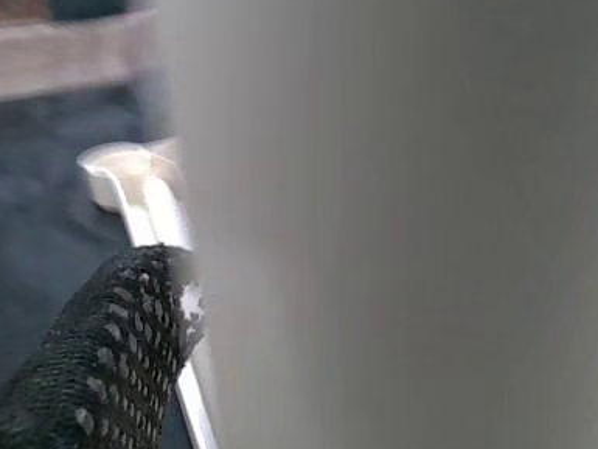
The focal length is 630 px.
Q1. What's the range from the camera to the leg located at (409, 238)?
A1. about 5.6 cm

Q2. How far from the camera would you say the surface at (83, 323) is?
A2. about 6.9 cm

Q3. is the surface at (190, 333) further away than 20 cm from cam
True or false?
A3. false

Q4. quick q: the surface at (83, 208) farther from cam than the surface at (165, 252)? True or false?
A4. true

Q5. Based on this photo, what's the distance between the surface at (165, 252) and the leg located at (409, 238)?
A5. about 4.5 cm

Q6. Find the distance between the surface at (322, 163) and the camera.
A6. about 5.7 cm

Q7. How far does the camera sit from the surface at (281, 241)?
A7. about 6.3 cm

